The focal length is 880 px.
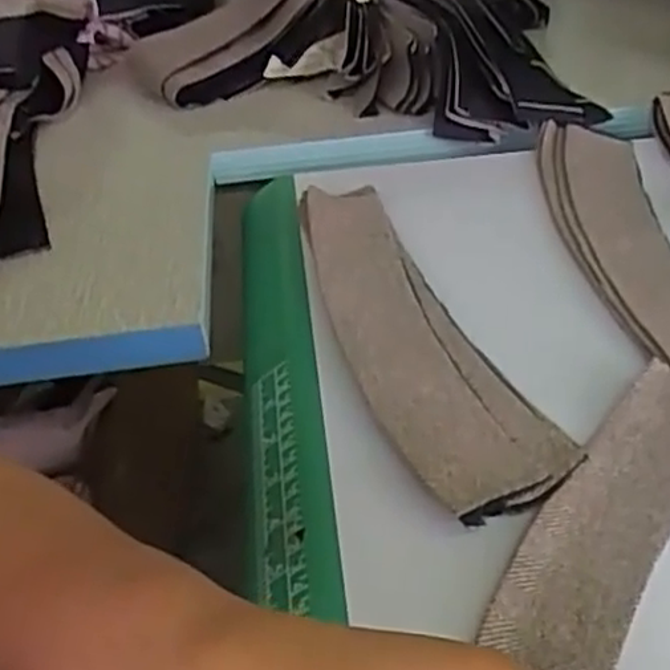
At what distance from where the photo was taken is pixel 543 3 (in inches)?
30.04

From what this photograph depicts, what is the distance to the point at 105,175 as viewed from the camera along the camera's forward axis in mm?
638

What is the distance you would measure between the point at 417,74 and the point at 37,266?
297 mm

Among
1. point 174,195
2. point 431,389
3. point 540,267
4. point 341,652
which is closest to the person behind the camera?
point 341,652

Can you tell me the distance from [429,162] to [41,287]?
27.4cm

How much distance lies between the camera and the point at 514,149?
0.62m

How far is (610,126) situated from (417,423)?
1.151ft

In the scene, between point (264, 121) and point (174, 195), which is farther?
point (264, 121)

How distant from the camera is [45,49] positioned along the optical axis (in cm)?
72.3

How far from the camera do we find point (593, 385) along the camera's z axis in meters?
0.43

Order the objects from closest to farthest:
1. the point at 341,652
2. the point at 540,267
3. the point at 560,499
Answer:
the point at 341,652
the point at 560,499
the point at 540,267

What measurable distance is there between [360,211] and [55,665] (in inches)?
13.24

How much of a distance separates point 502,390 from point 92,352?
0.22 meters

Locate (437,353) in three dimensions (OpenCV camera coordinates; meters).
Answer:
(0.052, 0.009, 0.445)

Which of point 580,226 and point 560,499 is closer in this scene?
point 560,499

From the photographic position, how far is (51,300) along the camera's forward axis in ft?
1.70

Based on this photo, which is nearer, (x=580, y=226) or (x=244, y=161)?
(x=580, y=226)

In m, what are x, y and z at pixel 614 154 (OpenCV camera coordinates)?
(0.195, -0.126, 0.601)

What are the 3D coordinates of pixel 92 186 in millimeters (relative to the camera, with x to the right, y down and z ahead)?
(-168, -104, 623)

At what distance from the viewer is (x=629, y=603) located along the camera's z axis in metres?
0.33

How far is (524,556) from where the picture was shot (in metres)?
0.35

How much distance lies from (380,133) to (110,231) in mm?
206

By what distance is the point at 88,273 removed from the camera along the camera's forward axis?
1.750ft
